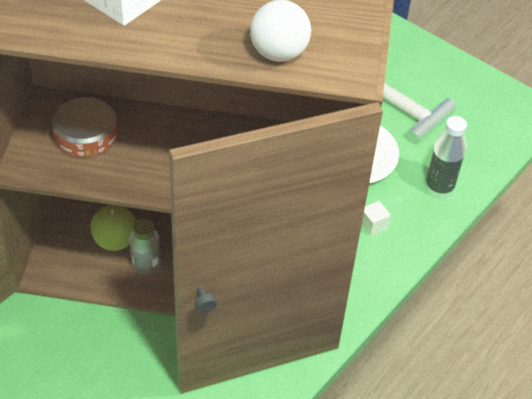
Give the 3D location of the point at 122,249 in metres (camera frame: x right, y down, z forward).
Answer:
(-0.219, 0.077, 1.591)

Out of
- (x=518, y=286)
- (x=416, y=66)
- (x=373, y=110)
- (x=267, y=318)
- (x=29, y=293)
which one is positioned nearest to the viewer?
(x=373, y=110)

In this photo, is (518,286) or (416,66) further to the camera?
(518,286)

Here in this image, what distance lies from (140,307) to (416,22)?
2.04 meters

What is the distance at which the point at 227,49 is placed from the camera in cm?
117.6

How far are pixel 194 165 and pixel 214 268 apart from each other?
0.643 feet

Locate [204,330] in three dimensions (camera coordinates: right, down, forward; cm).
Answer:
(-7.9, 16.9, 133.9)

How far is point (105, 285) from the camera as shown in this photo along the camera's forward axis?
154.7cm

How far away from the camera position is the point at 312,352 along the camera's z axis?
148.3 centimetres

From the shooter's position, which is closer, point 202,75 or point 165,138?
point 202,75

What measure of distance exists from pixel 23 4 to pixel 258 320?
497 mm

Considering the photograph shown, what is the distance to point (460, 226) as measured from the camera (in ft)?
5.45

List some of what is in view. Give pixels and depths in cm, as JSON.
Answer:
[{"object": "bottle", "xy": [446, 160], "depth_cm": 162.1}, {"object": "ball", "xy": [280, 31], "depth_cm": 111.7}]

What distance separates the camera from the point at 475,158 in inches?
69.12

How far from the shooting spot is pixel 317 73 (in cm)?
115.8

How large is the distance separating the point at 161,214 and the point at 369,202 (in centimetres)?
33.5

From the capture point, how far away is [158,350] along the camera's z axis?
1490 mm

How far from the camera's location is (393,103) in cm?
181.2
